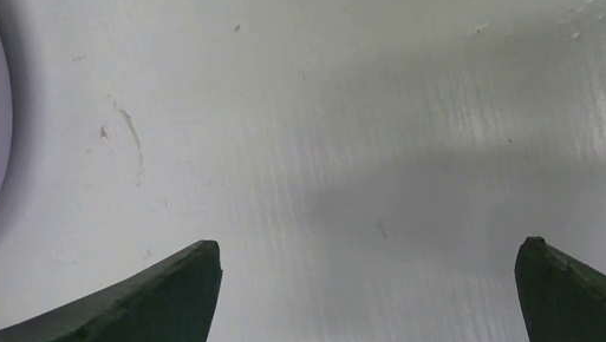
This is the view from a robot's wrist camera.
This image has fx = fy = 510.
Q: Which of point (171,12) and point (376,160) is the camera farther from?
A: Point (171,12).
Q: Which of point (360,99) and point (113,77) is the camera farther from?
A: Point (113,77).
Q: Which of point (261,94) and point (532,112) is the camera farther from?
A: Point (261,94).
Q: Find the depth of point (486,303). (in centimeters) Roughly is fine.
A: 18 cm.
